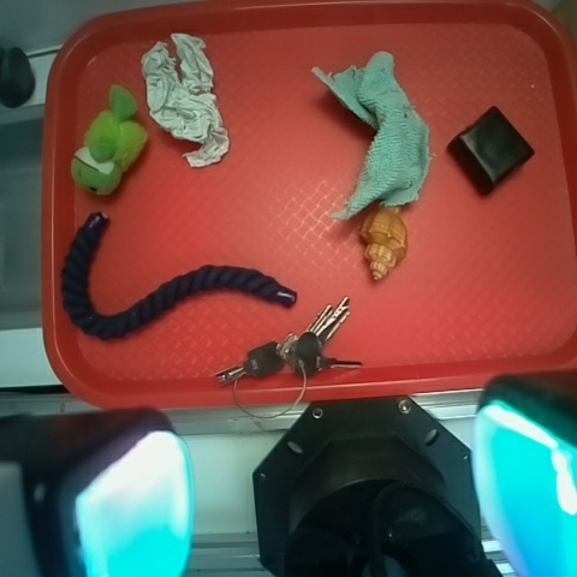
Q: What's the end-to-end length of the green animal, in m?
A: 0.068 meters
Q: How far should the jaws open to grab the green animal, in m?
A: 0.036 meters
Q: distance from camera to the green animal, in m?
A: 0.258 meters
